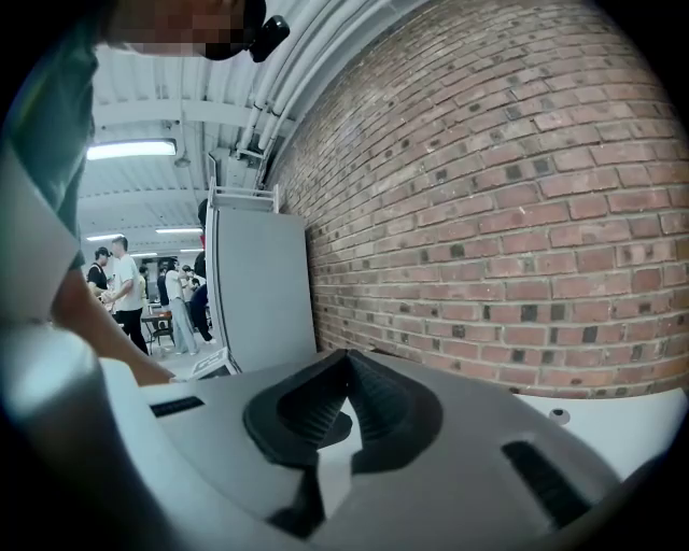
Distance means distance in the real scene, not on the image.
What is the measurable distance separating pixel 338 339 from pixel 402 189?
0.824m

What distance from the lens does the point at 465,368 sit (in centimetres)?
38.9

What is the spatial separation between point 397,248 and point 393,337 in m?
0.349

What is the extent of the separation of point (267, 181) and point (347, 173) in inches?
77.35

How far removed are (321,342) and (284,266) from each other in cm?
58.5

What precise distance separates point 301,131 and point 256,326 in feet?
5.204

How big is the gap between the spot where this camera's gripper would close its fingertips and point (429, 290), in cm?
47.0

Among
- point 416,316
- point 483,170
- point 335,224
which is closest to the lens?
point 483,170

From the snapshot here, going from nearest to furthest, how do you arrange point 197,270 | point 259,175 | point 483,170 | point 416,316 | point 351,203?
point 483,170
point 416,316
point 351,203
point 197,270
point 259,175

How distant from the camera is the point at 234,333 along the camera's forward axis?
686 mm

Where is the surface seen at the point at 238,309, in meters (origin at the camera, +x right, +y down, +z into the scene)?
(-0.535, 0.185, 0.714)

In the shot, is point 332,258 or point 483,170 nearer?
point 483,170

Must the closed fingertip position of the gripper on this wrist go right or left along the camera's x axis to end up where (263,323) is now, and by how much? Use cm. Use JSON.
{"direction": "left", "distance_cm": 43.2}

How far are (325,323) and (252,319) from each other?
1.452 ft

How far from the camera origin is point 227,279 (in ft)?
2.272

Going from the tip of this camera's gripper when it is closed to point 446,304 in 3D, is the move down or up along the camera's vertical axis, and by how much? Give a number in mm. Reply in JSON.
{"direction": "down", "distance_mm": 44}

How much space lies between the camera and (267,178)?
207.3 centimetres

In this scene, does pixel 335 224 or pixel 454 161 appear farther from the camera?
pixel 335 224

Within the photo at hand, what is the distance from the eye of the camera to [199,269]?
0.989 m

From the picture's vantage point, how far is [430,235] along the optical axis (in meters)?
0.469

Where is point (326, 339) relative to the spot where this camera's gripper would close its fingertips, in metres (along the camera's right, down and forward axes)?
(-0.118, 0.389, 0.909)

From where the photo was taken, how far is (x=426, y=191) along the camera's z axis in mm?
459

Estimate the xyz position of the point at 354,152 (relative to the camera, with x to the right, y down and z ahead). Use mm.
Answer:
(43, -590, 690)

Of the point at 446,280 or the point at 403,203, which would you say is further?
the point at 403,203

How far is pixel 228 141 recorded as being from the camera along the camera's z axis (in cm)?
151.4

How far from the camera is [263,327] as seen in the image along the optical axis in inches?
30.91

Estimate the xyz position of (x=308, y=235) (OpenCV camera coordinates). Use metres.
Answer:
(-0.261, -0.261, 1.102)
